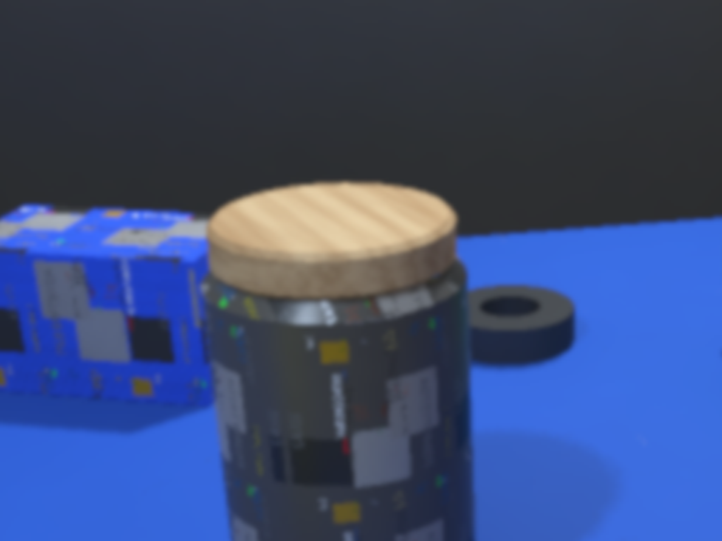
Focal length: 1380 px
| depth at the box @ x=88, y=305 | 0.658 meters |
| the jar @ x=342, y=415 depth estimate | 0.419 meters |
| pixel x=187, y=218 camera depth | 0.698 meters |
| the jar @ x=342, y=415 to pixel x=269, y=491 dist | 0.038 meters |
